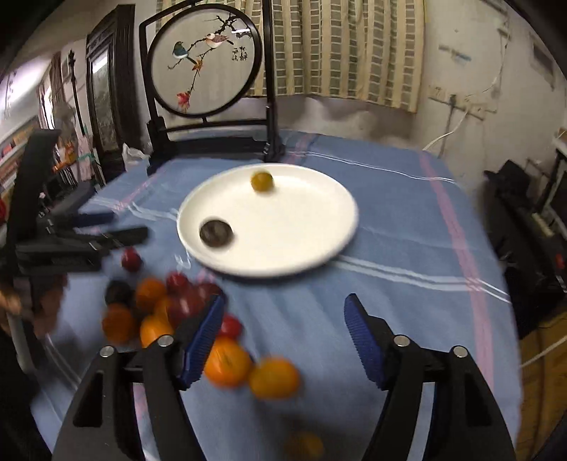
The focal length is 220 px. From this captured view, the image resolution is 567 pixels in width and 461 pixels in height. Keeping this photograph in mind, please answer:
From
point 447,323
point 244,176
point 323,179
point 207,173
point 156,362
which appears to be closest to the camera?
point 156,362

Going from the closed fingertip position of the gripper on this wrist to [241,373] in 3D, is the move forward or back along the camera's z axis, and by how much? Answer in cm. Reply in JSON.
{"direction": "forward", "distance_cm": 2.2}

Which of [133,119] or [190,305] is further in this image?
[133,119]

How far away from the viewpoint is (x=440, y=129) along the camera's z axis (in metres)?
0.764

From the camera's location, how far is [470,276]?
0.215 meters

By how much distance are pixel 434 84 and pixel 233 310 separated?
1.189m

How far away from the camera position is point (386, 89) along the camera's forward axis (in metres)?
0.668

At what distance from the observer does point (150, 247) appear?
0.288 metres

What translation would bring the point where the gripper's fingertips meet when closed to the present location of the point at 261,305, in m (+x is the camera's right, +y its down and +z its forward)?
(-0.026, 0.032, 0.095)

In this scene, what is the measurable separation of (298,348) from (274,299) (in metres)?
0.061

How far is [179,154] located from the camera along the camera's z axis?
513mm

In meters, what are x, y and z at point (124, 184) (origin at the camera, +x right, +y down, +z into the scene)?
(-0.433, -0.154, 0.457)

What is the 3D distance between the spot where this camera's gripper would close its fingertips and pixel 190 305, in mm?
87

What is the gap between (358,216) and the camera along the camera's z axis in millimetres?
330

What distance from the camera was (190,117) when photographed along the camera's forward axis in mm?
431

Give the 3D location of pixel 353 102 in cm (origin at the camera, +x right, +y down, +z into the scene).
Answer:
(33.3, -67.4, 86.8)

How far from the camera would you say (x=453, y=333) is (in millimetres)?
171

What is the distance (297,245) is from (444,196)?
0.334 metres

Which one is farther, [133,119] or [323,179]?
[133,119]

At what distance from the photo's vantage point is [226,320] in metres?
0.187

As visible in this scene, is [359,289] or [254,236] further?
[254,236]

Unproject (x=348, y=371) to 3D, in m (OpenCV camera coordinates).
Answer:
(0.058, 0.118, 0.168)

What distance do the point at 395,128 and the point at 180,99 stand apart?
37.60 inches

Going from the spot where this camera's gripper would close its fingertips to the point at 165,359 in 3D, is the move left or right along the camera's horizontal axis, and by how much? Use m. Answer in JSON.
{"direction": "left", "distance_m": 0.043}

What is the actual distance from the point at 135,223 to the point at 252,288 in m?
0.270

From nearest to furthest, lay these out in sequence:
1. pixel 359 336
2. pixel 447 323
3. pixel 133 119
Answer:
1. pixel 359 336
2. pixel 447 323
3. pixel 133 119

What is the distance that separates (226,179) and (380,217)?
273 millimetres
